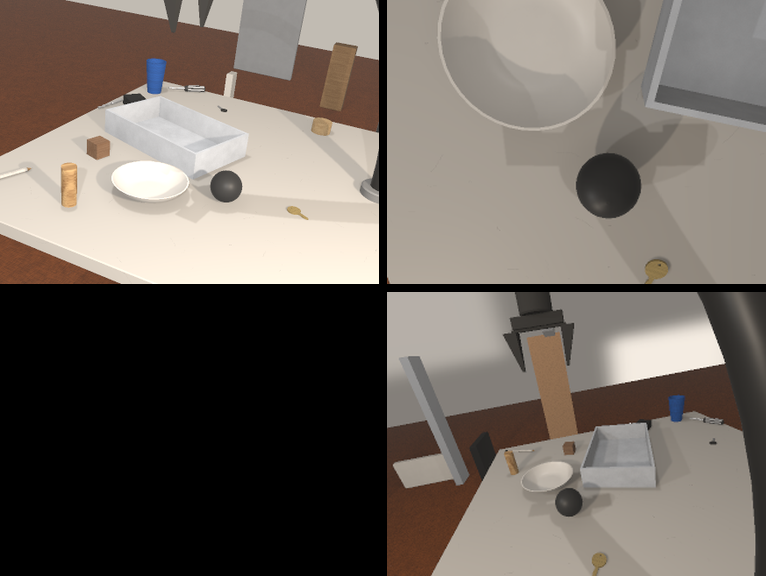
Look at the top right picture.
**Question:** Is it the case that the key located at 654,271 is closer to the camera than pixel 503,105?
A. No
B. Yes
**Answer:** A. No

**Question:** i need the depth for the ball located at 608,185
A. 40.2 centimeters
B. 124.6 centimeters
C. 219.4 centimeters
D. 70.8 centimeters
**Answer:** A. 40.2 centimeters

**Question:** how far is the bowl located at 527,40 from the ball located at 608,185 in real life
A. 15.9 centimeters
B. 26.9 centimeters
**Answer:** A. 15.9 centimeters

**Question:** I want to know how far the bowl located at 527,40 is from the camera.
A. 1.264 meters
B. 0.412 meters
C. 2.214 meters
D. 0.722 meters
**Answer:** B. 0.412 meters

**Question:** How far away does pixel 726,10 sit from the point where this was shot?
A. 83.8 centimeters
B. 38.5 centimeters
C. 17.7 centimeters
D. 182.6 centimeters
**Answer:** B. 38.5 centimeters

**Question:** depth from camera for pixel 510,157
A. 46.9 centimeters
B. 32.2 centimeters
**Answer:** A. 46.9 centimeters

